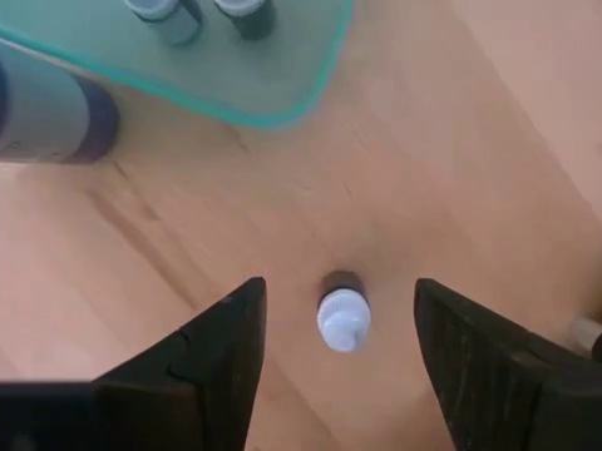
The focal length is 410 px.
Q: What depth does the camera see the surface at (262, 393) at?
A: 175 millimetres
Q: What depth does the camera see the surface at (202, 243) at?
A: 168 millimetres
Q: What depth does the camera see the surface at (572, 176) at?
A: 156 millimetres
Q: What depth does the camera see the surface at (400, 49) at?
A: 154 millimetres
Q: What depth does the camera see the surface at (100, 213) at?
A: 169 millimetres
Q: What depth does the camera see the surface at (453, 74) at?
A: 154 millimetres
